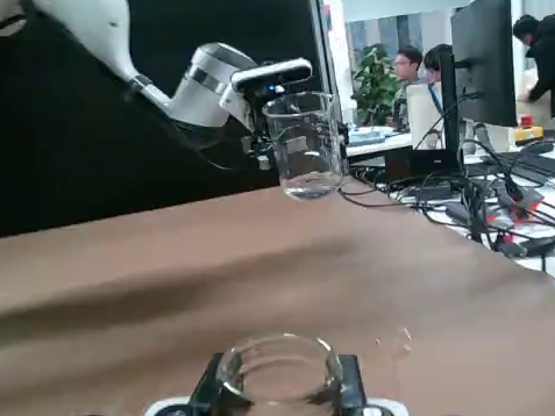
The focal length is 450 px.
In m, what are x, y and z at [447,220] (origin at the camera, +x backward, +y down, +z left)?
(-0.855, 0.024, -0.331)

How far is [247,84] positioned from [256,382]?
0.529 meters

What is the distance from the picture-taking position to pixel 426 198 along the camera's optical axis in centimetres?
102.7

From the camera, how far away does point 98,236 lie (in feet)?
4.113

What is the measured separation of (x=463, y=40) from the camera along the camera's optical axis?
4.104ft

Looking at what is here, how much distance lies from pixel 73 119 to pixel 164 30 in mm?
388

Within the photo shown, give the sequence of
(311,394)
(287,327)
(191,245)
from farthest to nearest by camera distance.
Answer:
(191,245) > (287,327) > (311,394)

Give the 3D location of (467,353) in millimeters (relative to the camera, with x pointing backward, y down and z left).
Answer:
(-424, 143, -186)

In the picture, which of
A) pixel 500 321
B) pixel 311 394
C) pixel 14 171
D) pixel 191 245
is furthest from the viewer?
pixel 14 171

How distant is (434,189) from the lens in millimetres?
1030

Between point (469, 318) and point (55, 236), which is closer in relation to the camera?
point (469, 318)

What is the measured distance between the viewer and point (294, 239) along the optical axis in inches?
35.36

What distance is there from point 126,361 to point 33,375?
0.111 m

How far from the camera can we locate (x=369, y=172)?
1328 mm

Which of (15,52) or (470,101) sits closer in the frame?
(470,101)

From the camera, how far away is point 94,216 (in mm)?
1496

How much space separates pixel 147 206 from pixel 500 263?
1160 millimetres

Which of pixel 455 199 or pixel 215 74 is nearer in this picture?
pixel 215 74

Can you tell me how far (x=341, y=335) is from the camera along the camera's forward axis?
0.504 meters

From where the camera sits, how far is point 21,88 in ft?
4.585

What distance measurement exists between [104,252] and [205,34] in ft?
2.380

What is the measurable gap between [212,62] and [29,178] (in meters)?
1.057

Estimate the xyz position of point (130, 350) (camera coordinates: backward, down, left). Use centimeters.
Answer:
(-56.2, 17.5, 17.9)
